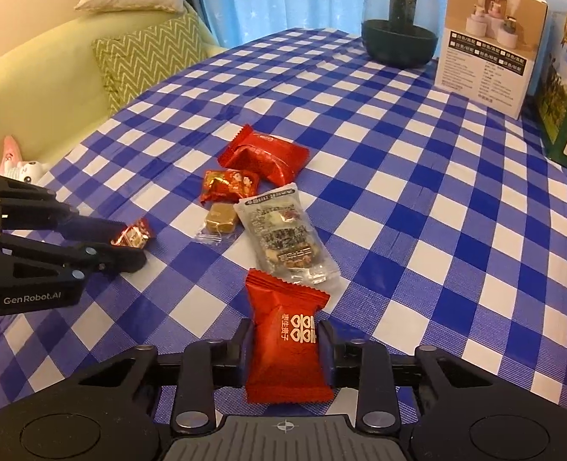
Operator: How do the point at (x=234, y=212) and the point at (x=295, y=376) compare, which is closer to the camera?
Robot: The point at (x=295, y=376).
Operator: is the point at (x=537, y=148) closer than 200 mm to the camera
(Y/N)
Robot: N.
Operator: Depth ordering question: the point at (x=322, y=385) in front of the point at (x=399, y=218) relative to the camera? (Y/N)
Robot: Y.
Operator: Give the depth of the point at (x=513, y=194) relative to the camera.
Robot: ~238 mm.
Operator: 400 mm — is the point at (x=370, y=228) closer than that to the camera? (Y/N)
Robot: Y.
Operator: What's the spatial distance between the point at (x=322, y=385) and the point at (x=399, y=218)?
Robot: ~147 mm.
